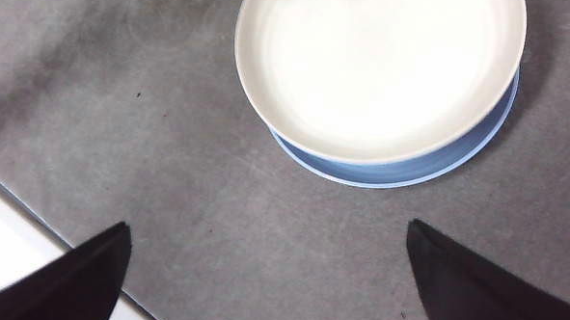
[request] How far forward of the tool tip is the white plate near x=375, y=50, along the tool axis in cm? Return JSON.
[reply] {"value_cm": 23.6}
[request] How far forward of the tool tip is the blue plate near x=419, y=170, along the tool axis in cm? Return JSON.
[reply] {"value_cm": 18.0}
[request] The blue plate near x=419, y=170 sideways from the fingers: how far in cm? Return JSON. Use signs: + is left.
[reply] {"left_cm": -10.8}
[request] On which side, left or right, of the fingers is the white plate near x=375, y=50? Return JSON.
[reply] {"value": "right"}
